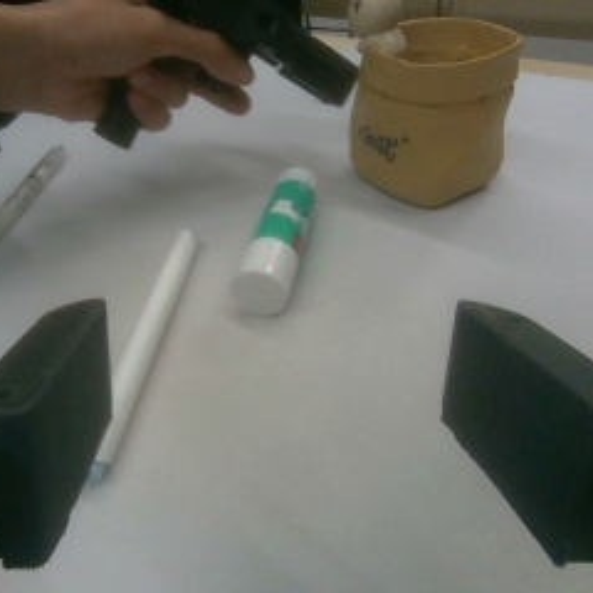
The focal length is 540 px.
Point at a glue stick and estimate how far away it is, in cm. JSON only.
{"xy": [263, 277], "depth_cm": 22.8}
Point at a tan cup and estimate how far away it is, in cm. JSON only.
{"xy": [436, 92], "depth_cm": 25.0}
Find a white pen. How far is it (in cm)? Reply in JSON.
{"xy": [137, 357], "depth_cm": 22.3}
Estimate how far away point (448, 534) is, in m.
0.157
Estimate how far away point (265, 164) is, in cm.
35.9
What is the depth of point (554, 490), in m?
0.073
